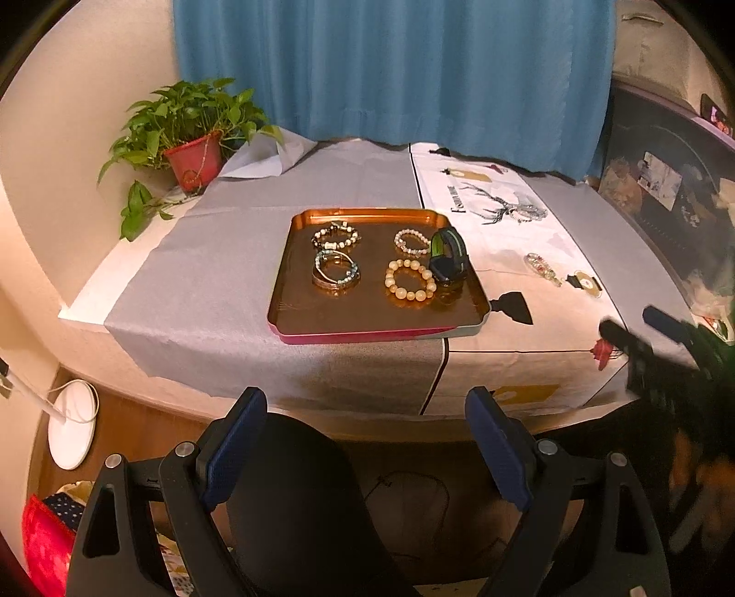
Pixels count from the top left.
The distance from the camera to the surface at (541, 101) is 18.8 in.
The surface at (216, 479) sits 2.5 in from the camera.
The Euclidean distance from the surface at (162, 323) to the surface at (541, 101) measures 37.0 in.
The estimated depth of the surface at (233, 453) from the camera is 3.0 in.
